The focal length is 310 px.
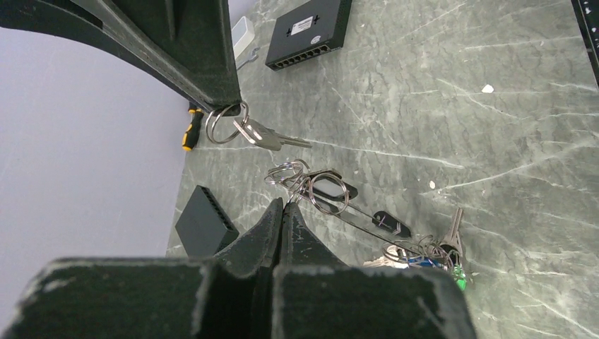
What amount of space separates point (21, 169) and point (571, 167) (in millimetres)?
743

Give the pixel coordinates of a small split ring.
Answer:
[222, 123]

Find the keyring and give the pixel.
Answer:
(329, 194)

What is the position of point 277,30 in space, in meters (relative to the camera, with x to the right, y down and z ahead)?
(-0.038, -0.258, 0.558)

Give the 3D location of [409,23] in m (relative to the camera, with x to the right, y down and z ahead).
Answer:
(0.141, -0.188, 0.385)

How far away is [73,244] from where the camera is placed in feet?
1.801

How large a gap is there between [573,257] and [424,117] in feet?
0.582

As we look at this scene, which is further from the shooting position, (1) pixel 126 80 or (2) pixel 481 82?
(1) pixel 126 80

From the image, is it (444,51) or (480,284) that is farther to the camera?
(444,51)

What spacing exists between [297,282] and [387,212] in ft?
1.033

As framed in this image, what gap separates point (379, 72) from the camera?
39.5 centimetres

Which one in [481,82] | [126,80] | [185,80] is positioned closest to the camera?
[185,80]

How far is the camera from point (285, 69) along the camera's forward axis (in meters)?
0.549

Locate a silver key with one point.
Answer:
(272, 139)

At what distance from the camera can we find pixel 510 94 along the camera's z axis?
28.0 cm

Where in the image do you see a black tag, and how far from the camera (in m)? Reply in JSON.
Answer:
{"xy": [390, 223], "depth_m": 0.324}

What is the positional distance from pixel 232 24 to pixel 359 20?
468 millimetres

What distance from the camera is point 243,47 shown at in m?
0.685

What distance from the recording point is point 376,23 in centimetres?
42.6

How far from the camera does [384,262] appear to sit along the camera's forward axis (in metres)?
0.315

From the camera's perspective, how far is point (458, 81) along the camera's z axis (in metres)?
0.318
